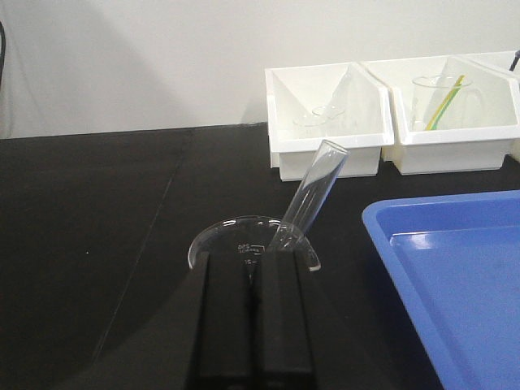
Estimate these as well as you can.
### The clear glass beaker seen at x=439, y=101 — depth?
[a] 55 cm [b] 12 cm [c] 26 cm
[a]

